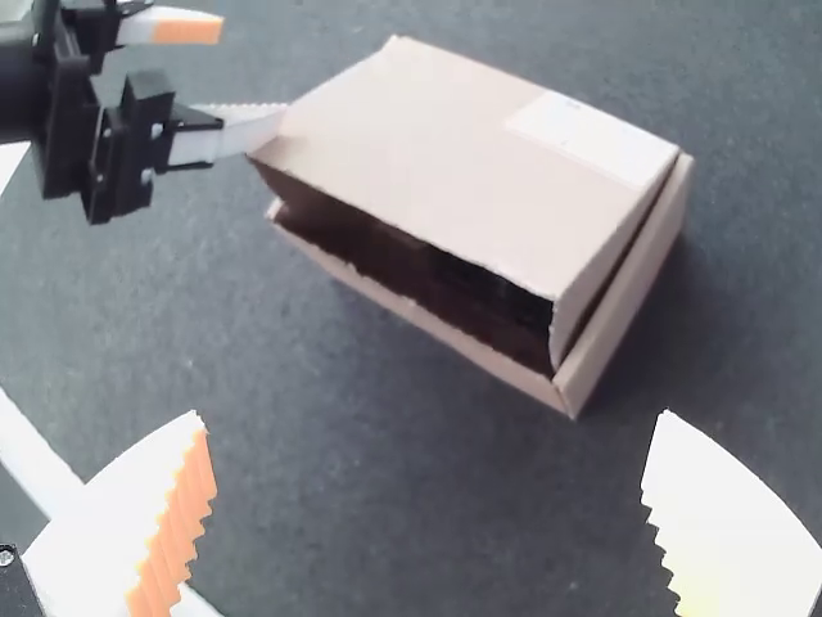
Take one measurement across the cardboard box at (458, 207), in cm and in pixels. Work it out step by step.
Real size ≈ 13.4 cm
Opposite edges: (399, 313), (529, 83)
Apparent size = √((529 − 399)² + (313 − 83)²) = 264 px
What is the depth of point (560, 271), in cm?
26.3
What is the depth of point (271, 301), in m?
0.441
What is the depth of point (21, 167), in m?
0.573
